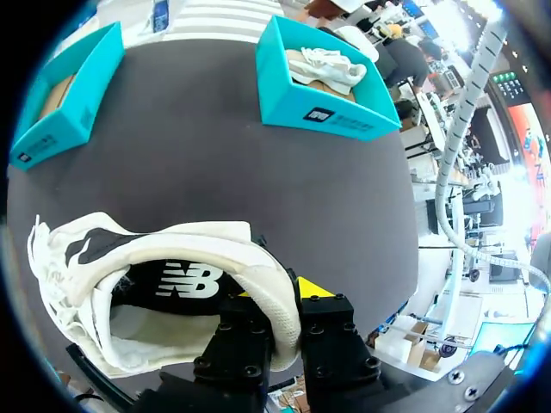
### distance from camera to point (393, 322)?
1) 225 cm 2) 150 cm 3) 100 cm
2)

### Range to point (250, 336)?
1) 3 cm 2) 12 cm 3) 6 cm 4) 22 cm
3)

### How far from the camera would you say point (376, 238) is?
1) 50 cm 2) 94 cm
1)

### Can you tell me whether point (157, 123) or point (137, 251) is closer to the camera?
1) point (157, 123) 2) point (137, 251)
2)

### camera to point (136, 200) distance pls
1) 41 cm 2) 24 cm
2)

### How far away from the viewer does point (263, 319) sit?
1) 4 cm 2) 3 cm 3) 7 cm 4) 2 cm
3)

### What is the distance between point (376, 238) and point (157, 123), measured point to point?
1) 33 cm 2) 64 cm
2)

